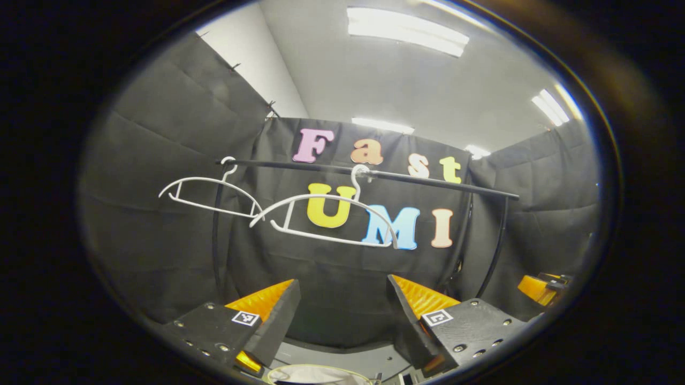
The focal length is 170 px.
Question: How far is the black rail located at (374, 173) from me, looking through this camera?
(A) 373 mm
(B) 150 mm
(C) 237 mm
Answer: (A) 373 mm

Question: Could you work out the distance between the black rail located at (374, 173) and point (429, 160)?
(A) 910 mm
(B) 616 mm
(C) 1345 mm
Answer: (A) 910 mm

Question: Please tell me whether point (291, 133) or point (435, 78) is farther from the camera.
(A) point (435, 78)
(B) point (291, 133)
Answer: (A) point (435, 78)

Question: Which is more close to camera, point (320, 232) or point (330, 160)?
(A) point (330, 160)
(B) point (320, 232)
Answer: (B) point (320, 232)

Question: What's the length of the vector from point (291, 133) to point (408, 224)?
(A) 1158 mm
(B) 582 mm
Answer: (A) 1158 mm

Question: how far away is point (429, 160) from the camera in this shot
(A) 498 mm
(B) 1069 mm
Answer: (B) 1069 mm

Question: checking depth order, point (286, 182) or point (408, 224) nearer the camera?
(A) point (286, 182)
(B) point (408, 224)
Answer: (B) point (408, 224)

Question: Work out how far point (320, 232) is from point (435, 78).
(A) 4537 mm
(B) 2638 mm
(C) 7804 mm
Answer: (B) 2638 mm

